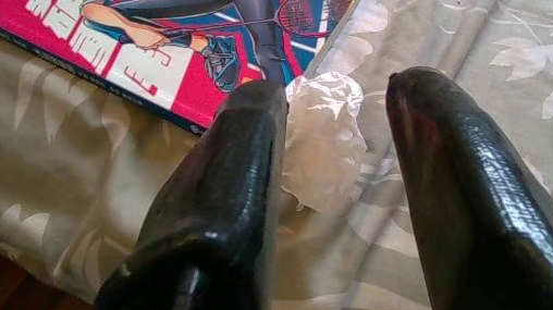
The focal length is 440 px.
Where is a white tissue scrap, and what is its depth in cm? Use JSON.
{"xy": [324, 144], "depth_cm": 21.7}
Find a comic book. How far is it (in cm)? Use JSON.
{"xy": [172, 3], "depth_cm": 27.6}
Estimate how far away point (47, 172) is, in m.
0.240
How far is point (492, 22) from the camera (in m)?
0.296
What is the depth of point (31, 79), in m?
0.253
